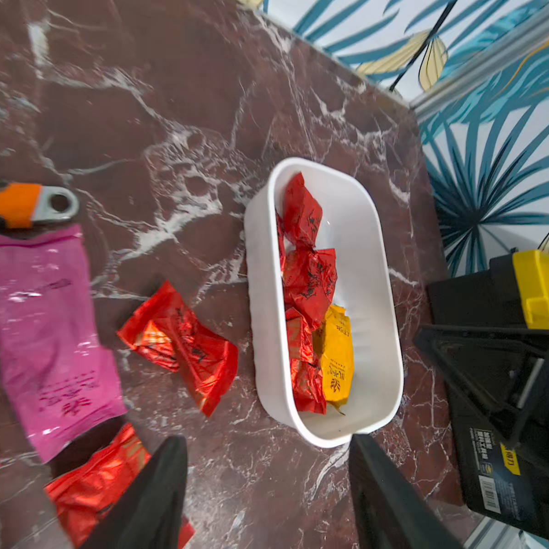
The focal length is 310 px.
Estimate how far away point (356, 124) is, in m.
0.503
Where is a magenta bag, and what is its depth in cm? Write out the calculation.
Location: (28, 277)
Opposite edges: (21, 240), (72, 439)
Size in the image = √((72 - 21)² + (439 - 240)²) = 205 px
Actual size ≈ 11.9 cm
Depth = focal length × actual size / size in the image = 310 × 11.9 / 205 = 18.0 cm
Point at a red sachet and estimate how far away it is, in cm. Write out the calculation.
Location: (163, 332)
Opposite edges: (140, 306), (228, 389)
Size in the image = √((228 - 140)² + (389 - 306)²) = 121 px
Actual size ≈ 9.1 cm
Depth = focal length × actual size / size in the image = 310 × 9.1 / 121 = 23.3 cm
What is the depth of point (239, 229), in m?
0.323
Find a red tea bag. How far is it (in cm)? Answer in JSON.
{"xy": [303, 212], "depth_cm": 30.4}
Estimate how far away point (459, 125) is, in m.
0.642
